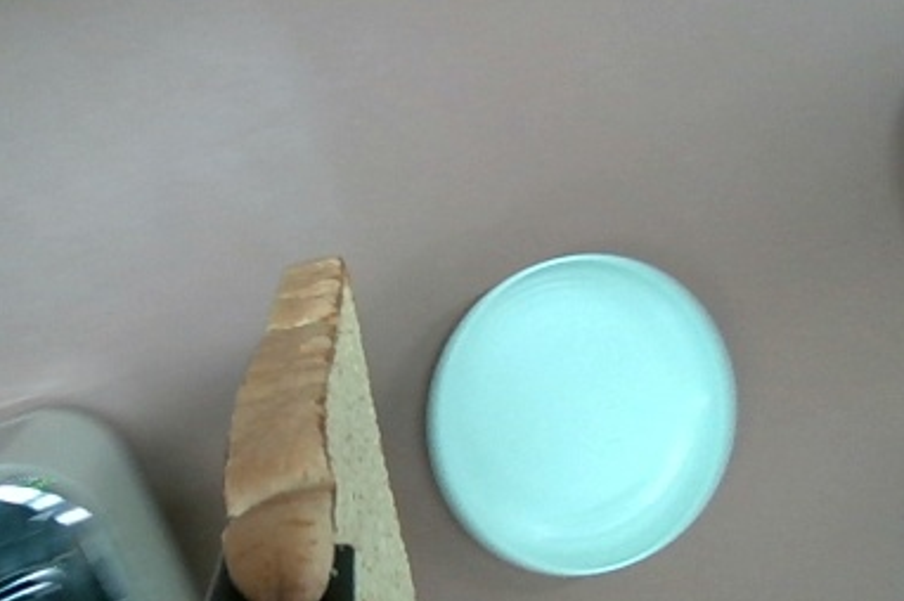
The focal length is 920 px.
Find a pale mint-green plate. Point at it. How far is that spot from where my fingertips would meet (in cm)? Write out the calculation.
Where the fingertips would meet: at (286, 595), depth ≈ 16.4 cm
Pale mint-green plate: at (580, 429), depth ≈ 58.9 cm
Ahead = object depth - fingertip depth = 58.9 - 16.4 = 42.5 cm
Right of the fingertips ≈ 16.3 cm
Down from the fingertips ≈ 5.4 cm
Straight-line distance = √(ahead² + right² + down²) = √(42.5² + 16.3² + 5.4²) = 45.8 cm
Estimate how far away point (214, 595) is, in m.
0.141
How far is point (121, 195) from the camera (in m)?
0.542
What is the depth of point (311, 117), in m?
0.563
